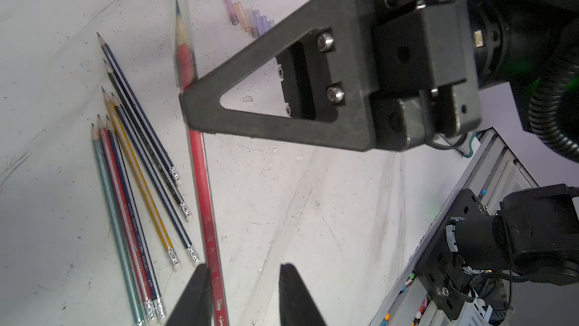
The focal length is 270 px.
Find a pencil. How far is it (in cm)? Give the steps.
Pixel: (108, 102)
Edges: (102, 88), (177, 269)
Size in the image = sqrt((177 - 102)**2 + (269 - 88)**2) = 196 px
Real size ~ 18.6 cm
Distance = focal length * real size / size in the image = 270 * 18.6 / 196 = 25.6 cm
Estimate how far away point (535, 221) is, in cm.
29.1
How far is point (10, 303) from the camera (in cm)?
19.8
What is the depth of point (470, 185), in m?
0.474
